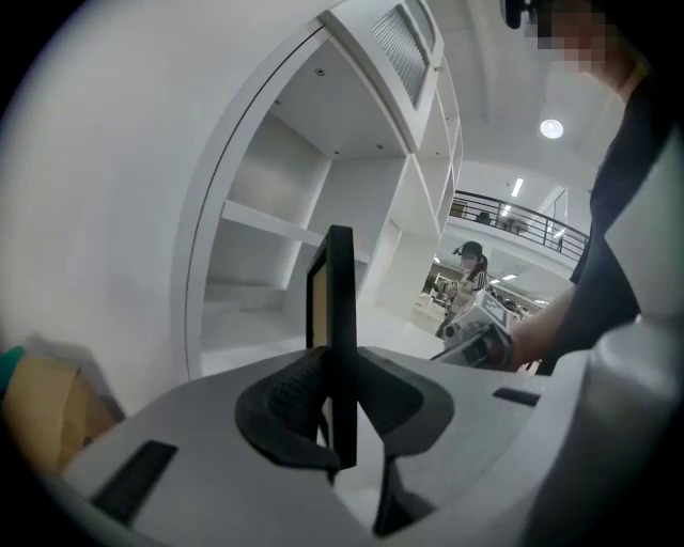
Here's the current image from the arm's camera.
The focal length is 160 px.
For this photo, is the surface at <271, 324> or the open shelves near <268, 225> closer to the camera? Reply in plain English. Checking the surface at <271, 324> against the open shelves near <268, 225>, the one with less depth is the open shelves near <268, 225>.
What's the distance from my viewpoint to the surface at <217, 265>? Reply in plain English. From the viewpoint of this photo, the surface at <217, 265> is 32.2 cm away.
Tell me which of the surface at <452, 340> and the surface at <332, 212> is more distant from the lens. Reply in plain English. Checking the surface at <452, 340> against the surface at <332, 212>, the farther from the camera turns out to be the surface at <332, 212>.
